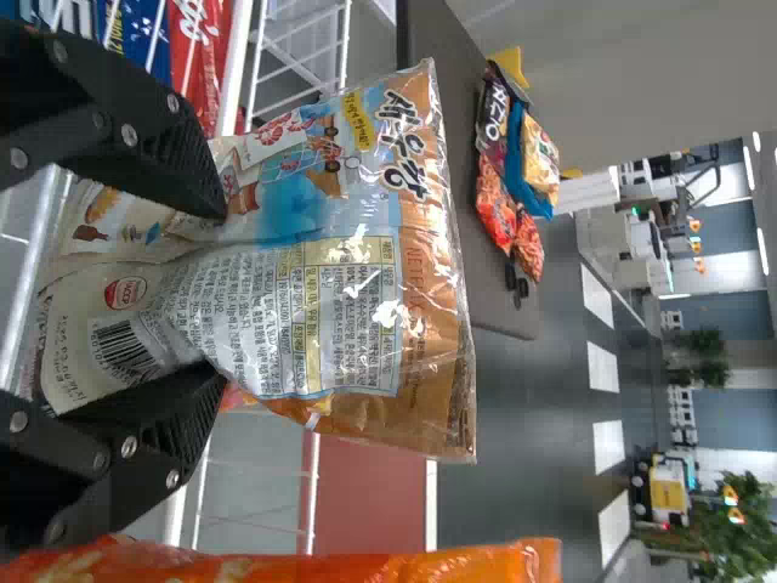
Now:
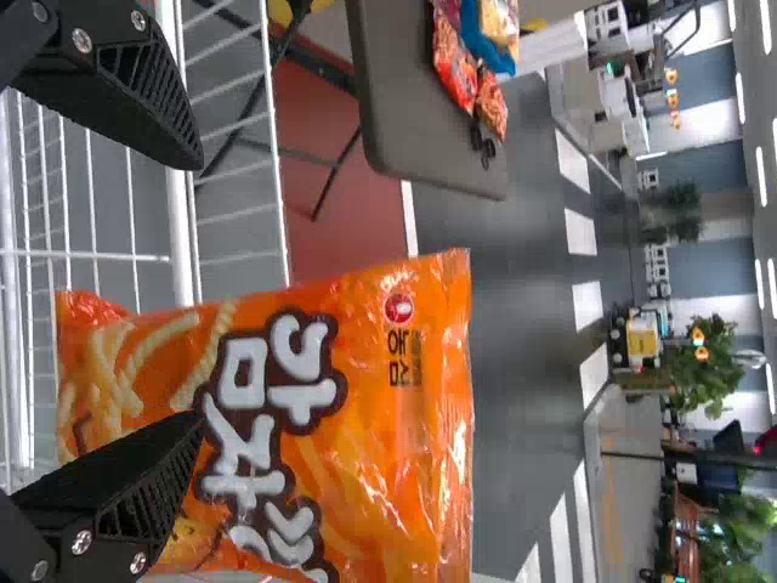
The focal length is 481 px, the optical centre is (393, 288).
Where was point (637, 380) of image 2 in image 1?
[663, 539]
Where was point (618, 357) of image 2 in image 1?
[641, 509]
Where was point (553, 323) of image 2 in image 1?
[571, 462]
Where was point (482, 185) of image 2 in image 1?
[514, 325]
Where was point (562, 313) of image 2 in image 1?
[581, 453]
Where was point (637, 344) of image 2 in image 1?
[662, 495]
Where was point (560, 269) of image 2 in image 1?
[579, 403]
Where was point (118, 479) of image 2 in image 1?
on the gripper
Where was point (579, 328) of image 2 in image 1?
[599, 471]
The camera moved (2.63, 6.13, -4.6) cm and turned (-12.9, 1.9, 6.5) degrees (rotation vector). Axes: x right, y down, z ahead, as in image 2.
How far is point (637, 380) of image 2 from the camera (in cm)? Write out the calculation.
Match in image 1: (663, 539)
Lens distortion: small
Corrected for the turn = (663, 539) rotated by (12.9, -1.9, -6.5) degrees = (641, 384)
Parallax in x = 641 - 637 = 4 px, too small to triangulate
Depth by eye ≈ 676.9 cm
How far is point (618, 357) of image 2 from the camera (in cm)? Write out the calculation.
Match in image 1: (641, 509)
Lens distortion: small
Corrected for the turn = (641, 509) rotated by (12.9, -1.9, -6.5) degrees = (621, 361)
Parallax in y = 361 - 357 = 4 px, too small to triangulate
Depth by eye ≈ 690.7 cm
